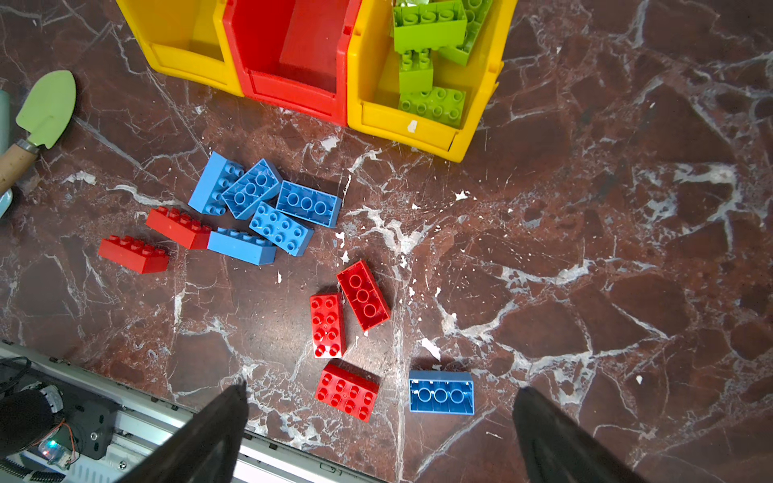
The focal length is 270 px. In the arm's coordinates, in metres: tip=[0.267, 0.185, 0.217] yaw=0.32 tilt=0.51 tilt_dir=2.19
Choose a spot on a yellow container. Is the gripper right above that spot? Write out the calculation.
Yellow container: pixel (178, 29)
Where the gripper would land: (405, 295)
Gap right in the image: about -0.258 m
Gap up in the image: about 0.290 m
Image right, in the arm's axes = (cos(yaw), sin(yaw)) = (cos(0.32), sin(0.32)) = (0.949, 0.315)
Image up, in the arm's axes = (-sin(yaw), cos(yaw)) = (-0.315, 0.949)
Move = gap right * image right + gap up * image up = -0.258 * (0.949, 0.315) + 0.290 * (-0.315, 0.949) = (-0.336, 0.194) m
New position = tip + move = (0.267, 0.185) + (-0.336, 0.194) = (-0.069, 0.379) m
Distance to move = sqrt((-0.336)^2 + 0.194^2) = 0.388 m
Lined up (within 0.02 m)? 0.388 >= 0.02, so no
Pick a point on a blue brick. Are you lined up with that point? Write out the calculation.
Blue brick: pixel (441, 391)
Where the gripper would land: (405, 295)
Gap right in the image: about 0.037 m
Gap up in the image: about -0.090 m
Image right, in the arm's axes = (cos(yaw), sin(yaw)) = (cos(0.32), sin(0.32)) = (0.949, 0.315)
Image up, in the arm's axes = (-sin(yaw), cos(yaw)) = (-0.315, 0.949)
Move = gap right * image right + gap up * image up = 0.037 * (0.949, 0.315) + (-0.090) * (-0.315, 0.949) = (0.063, -0.074) m
New position = tip + move = (0.267, 0.185) + (0.063, -0.074) = (0.330, 0.111) m
Distance to move = sqrt(0.063^2 + (-0.074)^2) = 0.097 m
Lined up (within 0.02 m)? 0.097 >= 0.02, so no
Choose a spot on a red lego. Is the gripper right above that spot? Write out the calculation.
Red lego: pixel (350, 393)
Where the gripper would land: (405, 295)
Gap right in the image: about -0.058 m
Gap up in the image: about -0.095 m
Image right, in the arm's axes = (cos(yaw), sin(yaw)) = (cos(0.32), sin(0.32)) = (0.949, 0.315)
Image up, in the arm's axes = (-sin(yaw), cos(yaw)) = (-0.315, 0.949)
Move = gap right * image right + gap up * image up = -0.058 * (0.949, 0.315) + (-0.095) * (-0.315, 0.949) = (-0.025, -0.108) m
New position = tip + move = (0.267, 0.185) + (-0.025, -0.108) = (0.242, 0.077) m
Distance to move = sqrt((-0.025)^2 + (-0.108)^2) = 0.111 m
Lined up (within 0.02 m)? 0.111 >= 0.02, so no
